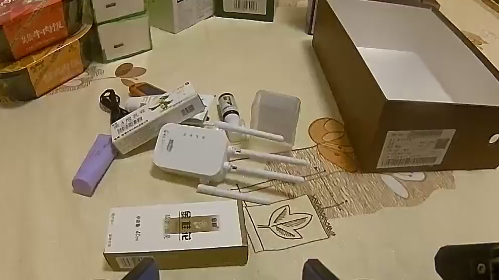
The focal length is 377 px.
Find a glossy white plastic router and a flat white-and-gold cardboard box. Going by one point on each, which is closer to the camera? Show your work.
Glossy white plastic router: pixel (191, 152), depth ≈ 44.3 cm
Flat white-and-gold cardboard box: pixel (176, 235), depth ≈ 36.7 cm
Compare the depths: 36.7 < 44.3
Closer to the camera: flat white-and-gold cardboard box
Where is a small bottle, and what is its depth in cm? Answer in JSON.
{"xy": [227, 105], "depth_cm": 53.0}
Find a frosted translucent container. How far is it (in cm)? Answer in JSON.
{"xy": [276, 117], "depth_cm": 45.3}
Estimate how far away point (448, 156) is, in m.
0.450
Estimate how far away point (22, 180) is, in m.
0.466
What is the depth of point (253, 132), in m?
0.455
